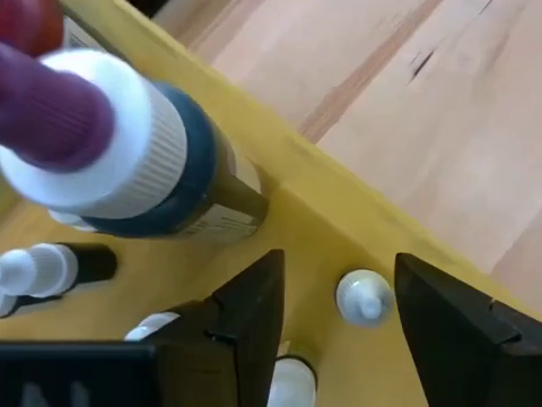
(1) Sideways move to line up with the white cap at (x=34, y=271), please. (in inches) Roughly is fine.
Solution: left: 4
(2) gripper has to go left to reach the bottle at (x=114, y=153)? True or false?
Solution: true
